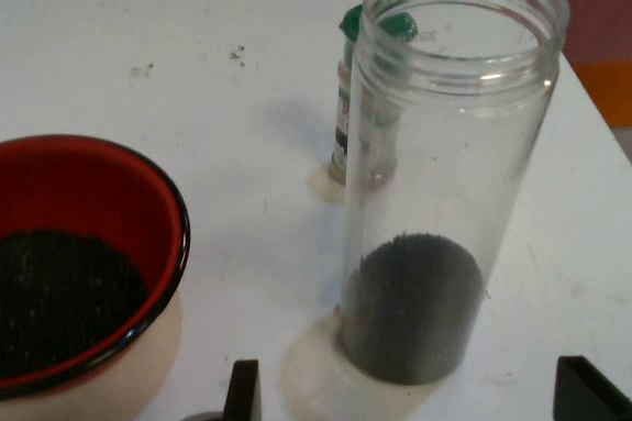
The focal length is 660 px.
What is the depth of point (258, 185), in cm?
41.4
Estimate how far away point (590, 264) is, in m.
0.361
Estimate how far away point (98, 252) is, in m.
0.367
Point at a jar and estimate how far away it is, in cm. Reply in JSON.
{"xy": [429, 209], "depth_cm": 22.7}
